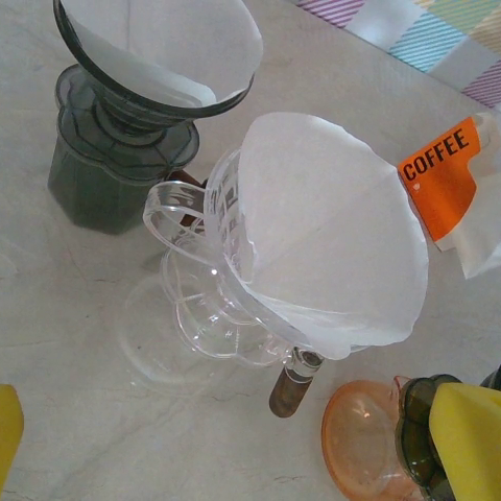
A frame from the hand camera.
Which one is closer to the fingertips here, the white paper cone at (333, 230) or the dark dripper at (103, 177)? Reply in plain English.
Considering the white paper cone at (333, 230) and the dark dripper at (103, 177), the one nearest the gripper tips turns out to be the white paper cone.
